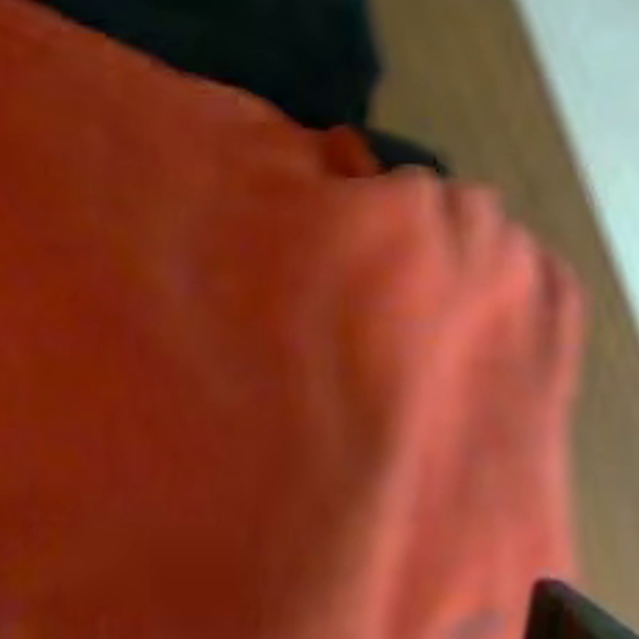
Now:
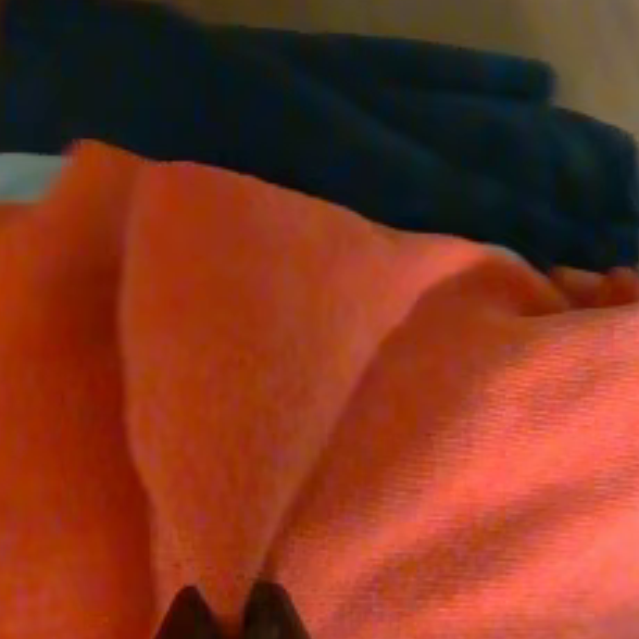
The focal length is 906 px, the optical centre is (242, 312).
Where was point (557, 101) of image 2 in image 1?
out of view
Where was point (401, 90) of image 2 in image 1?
out of view
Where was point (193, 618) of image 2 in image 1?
on the gripper
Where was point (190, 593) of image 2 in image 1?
on the gripper
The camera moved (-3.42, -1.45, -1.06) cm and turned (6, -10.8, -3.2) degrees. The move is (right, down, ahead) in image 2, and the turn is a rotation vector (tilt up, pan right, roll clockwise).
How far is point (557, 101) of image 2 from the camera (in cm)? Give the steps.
In image 1: out of view, so can't triangulate
Depth by eye ≈ 35.8 cm
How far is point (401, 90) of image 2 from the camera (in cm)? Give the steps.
In image 1: out of view, so can't triangulate
Depth by eye ≈ 29.4 cm
